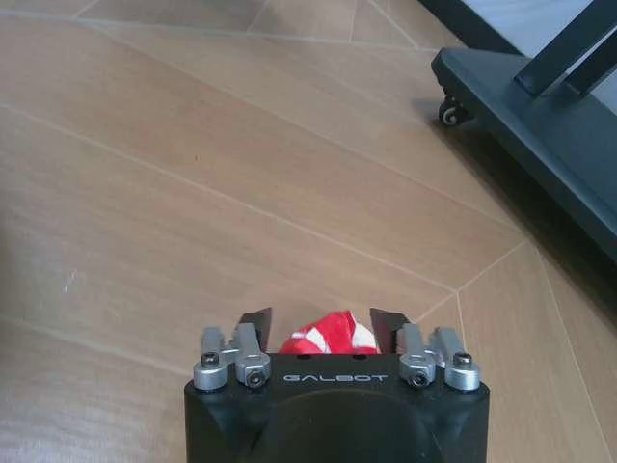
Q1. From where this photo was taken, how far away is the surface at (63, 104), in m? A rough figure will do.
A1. 0.29

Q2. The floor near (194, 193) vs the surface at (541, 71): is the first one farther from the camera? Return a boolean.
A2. false

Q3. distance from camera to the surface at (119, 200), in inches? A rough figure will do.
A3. 10

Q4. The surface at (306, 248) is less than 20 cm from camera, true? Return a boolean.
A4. false

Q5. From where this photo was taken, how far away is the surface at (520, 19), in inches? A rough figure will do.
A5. 31

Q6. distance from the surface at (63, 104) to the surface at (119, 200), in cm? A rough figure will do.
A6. 10

